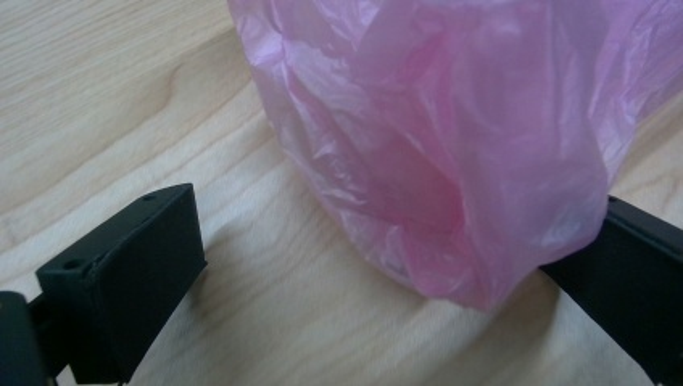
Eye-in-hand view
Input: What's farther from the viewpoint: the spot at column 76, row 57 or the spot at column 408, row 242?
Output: The spot at column 76, row 57
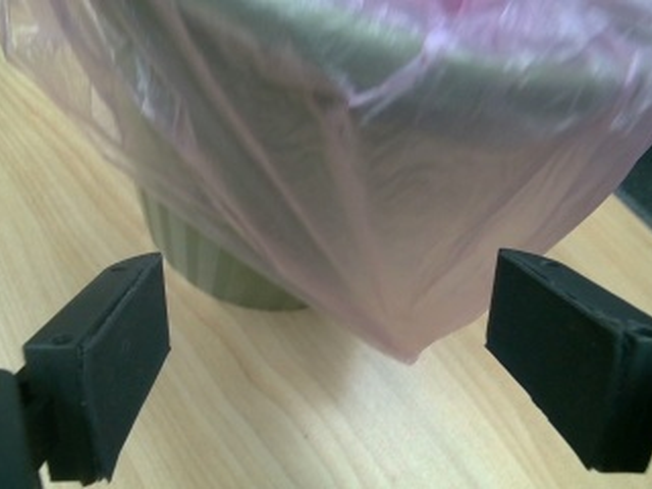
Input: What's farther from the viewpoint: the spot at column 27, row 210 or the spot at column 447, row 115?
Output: The spot at column 27, row 210
